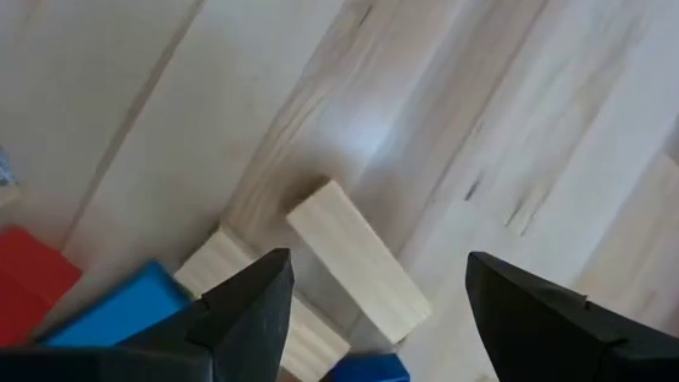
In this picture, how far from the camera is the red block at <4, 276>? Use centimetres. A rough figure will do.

13

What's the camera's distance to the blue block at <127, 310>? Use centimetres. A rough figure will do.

15

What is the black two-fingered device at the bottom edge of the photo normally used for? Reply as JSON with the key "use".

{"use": "gripping and picking up objects"}

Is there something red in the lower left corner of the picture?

Yes, there is a red object in the lower left corner.

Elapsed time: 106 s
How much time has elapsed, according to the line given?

The elapsed time is 106 seconds.

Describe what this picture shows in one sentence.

A black gripper is held over a pale wooden surface with plain wooden, blue and red blocks on it.

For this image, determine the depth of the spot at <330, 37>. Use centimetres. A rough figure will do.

16

